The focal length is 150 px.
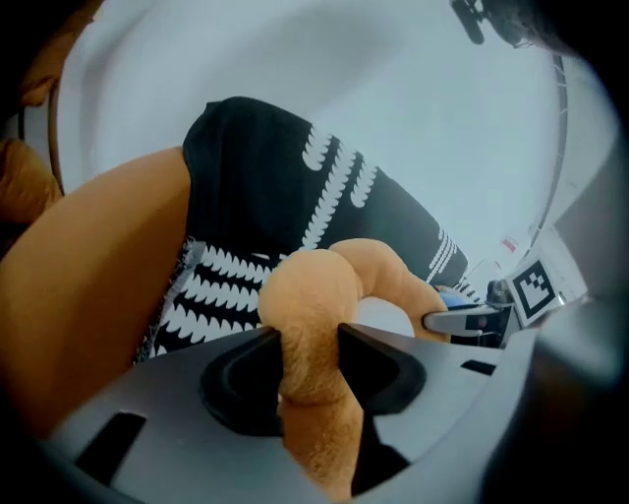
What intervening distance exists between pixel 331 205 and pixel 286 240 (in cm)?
12.1

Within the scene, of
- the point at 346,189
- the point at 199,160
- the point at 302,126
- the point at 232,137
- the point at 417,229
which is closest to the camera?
the point at 199,160

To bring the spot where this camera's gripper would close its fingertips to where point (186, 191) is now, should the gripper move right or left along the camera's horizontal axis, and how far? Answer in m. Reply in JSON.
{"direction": "left", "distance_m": 0.172}

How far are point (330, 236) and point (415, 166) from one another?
1.091 feet

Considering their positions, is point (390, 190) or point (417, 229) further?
point (417, 229)

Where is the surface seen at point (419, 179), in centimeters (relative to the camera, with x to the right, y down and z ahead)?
(33.7, -22.6, 36.8)

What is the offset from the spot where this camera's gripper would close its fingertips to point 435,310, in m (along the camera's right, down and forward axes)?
(0.167, 0.026, 0.052)

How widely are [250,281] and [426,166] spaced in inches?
22.06

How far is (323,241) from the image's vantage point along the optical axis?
0.342 meters

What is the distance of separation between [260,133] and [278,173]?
0.076 meters

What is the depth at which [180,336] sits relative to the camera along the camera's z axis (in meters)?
0.129

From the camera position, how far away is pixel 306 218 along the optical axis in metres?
0.299

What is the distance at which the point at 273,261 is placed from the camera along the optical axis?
12.34 inches

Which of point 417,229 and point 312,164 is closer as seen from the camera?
point 312,164

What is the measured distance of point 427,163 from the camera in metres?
0.336

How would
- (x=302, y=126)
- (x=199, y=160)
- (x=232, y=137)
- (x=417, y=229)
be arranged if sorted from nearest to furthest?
(x=199, y=160), (x=232, y=137), (x=302, y=126), (x=417, y=229)

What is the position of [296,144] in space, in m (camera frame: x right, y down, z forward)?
(-0.024, -0.195, 0.231)

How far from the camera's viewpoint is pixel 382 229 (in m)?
0.375

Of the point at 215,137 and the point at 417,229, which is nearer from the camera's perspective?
the point at 215,137

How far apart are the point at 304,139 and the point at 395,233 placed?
344mm

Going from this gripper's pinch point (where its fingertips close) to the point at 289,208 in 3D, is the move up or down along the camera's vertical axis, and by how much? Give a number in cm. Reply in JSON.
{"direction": "up", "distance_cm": 14.0}

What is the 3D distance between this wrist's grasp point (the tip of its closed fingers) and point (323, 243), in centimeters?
24.8

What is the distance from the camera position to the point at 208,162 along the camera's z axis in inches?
6.81

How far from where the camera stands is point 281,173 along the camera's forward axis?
0.244 meters

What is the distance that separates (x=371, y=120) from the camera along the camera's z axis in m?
0.256

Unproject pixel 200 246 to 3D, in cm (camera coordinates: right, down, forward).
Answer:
(-19.0, -1.2, 22.6)

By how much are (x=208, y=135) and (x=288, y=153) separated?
13.3 centimetres
